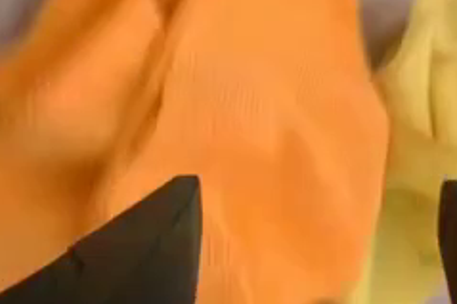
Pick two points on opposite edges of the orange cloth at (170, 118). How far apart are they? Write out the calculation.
Physical span ≈ 13.3 cm
Edge pixels: (31, 31), (368, 243)
Span in the image = √((368 − 31)² + (243 − 31)²) = 398 px
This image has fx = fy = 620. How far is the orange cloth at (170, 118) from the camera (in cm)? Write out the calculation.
Depth = focal length × physical span ÷ span in the image = 620 × 13.3 ÷ 398 = 20.7 cm
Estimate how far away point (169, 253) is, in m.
0.081
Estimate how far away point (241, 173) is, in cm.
19.7
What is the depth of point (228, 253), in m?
0.185
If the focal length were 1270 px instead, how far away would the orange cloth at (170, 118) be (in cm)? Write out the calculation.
Depth = focal length × physical span ÷ span in the image = 1270 × 13.3 ÷ 398 = 42.4 cm
